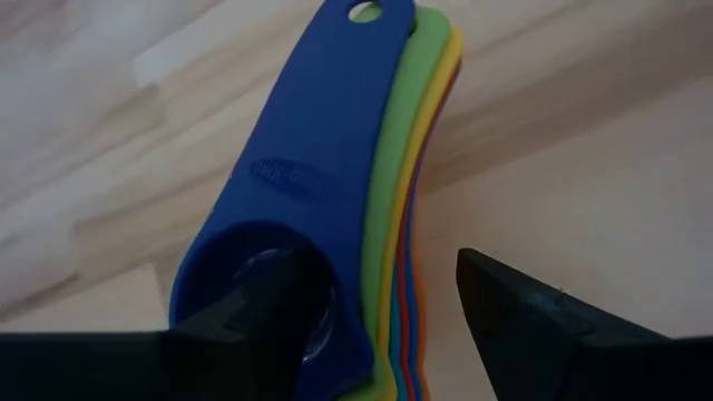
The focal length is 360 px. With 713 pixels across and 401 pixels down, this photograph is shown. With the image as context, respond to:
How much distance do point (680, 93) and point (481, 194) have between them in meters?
0.081

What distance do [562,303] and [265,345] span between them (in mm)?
57

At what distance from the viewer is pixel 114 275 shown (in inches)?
7.78

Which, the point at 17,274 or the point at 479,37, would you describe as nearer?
the point at 479,37

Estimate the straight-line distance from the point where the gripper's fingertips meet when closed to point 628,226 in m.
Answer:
0.096

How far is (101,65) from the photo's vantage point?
216 millimetres

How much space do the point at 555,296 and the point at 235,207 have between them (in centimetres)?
8.0

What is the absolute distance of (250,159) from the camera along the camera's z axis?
0.101 metres

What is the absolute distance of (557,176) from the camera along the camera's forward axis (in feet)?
0.469

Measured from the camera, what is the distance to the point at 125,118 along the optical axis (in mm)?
207

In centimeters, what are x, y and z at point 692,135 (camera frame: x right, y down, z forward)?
(12.4, -2.6, 13.2)

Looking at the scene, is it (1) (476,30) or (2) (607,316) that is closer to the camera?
(2) (607,316)

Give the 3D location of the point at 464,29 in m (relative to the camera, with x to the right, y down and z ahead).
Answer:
(0.046, -0.077, 0.158)

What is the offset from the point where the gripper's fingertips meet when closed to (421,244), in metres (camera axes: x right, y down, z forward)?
(0.017, -0.002, 0.045)

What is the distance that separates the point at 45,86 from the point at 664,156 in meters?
0.334

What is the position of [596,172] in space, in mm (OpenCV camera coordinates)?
(93, -13, 139)

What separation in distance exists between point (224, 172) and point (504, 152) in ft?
0.440

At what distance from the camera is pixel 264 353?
6.4 centimetres

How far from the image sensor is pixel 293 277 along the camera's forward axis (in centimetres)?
8.3

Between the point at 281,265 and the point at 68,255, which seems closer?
the point at 281,265

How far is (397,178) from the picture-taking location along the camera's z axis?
9.4cm

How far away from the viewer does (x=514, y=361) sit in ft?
0.250

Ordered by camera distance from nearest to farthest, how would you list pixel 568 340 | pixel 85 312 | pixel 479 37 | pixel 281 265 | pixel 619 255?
pixel 568 340 < pixel 281 265 < pixel 619 255 < pixel 479 37 < pixel 85 312

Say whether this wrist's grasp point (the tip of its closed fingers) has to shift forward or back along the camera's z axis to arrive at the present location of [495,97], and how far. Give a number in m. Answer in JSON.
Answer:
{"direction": "forward", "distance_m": 0.043}

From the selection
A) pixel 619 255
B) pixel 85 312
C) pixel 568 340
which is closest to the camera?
pixel 568 340

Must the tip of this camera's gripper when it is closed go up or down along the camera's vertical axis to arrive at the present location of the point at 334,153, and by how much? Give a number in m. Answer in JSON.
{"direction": "up", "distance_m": 0.032}

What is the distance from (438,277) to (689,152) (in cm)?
10.4
